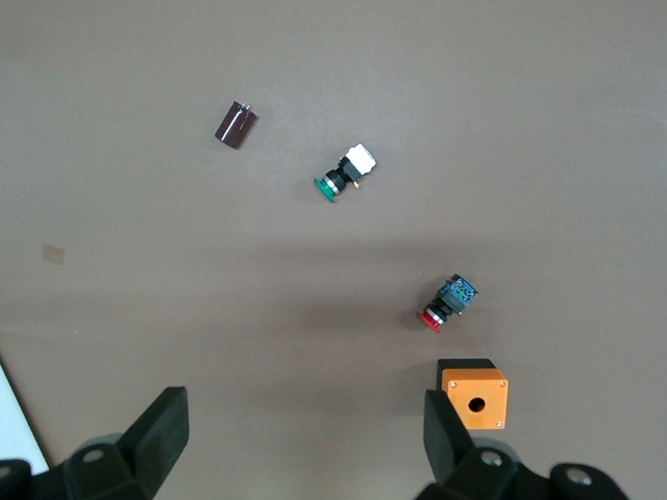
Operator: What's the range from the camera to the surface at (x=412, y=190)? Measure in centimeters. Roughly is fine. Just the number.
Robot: 53
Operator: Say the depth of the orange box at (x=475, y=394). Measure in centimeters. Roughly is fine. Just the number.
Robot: 52
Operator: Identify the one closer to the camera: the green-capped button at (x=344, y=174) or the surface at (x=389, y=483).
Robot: green-capped button at (x=344, y=174)
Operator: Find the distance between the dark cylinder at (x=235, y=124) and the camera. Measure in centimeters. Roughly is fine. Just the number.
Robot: 50
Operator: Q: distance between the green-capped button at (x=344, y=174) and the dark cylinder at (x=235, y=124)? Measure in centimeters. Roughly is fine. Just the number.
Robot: 15
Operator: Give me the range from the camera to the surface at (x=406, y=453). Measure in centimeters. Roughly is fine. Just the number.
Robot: 60
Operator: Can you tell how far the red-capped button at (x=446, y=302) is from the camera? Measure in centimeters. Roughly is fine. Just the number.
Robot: 54
